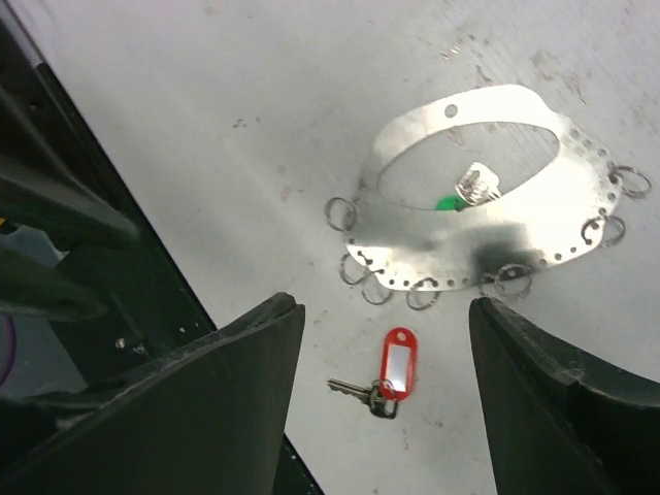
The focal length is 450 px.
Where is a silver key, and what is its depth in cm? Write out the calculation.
Pixel: (477, 185)
Edges: (465, 201), (493, 173)
Size in the image = √((493 − 465)² + (201 − 173)²) = 40 px
True size ≈ 2.4 cm
Distance from the camera = focal length × true size ÷ size in the image = 450 × 2.4 ÷ 40 = 27.0 cm
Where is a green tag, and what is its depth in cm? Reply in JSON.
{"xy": [441, 202], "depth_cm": 28.7}
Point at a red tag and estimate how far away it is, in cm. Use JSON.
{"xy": [398, 363], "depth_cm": 30.0}
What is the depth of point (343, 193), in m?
0.304
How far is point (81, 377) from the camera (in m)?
0.377
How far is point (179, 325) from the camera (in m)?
0.348
